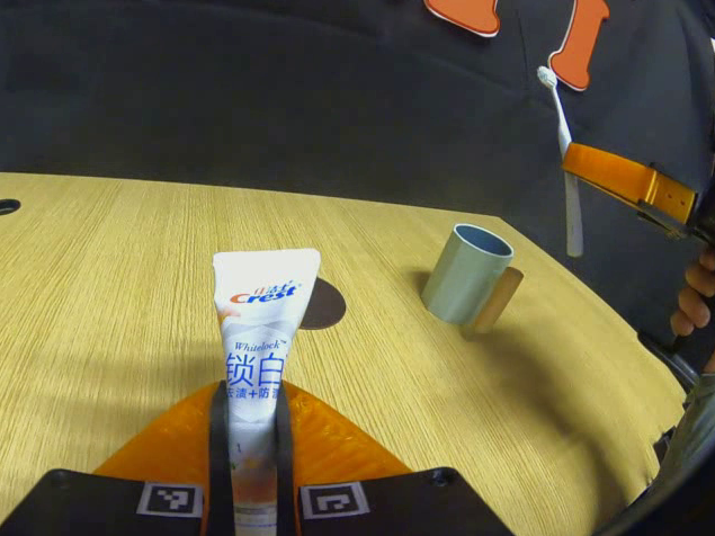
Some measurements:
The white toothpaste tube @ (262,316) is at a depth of 0.12 m.
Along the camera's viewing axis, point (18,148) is 0.31 m out.
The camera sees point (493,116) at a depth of 0.51 m.
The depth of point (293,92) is 0.40 m.
